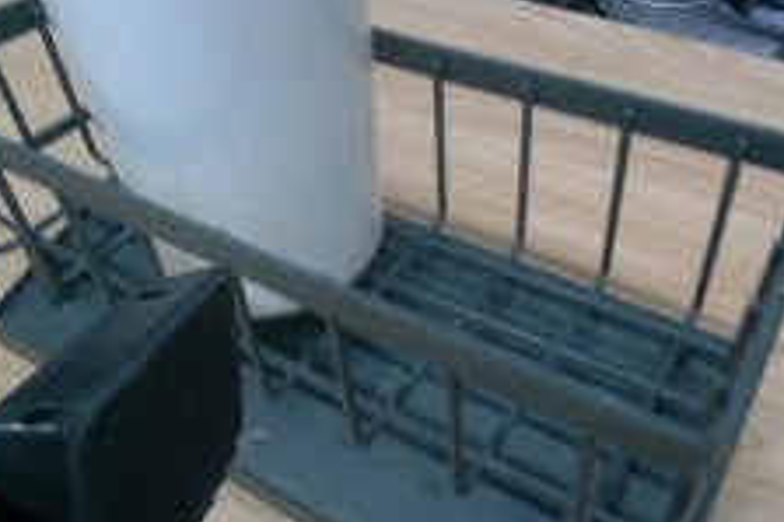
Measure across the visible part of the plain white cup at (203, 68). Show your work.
Actual size ≈ 6.1 cm
Edges: (77, 76), (367, 59)
Apparent size = √((367 - 77)² + (76 - 59)²) = 290 px
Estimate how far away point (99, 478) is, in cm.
6.3
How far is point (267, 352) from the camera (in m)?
0.225
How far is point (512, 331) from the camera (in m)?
0.207
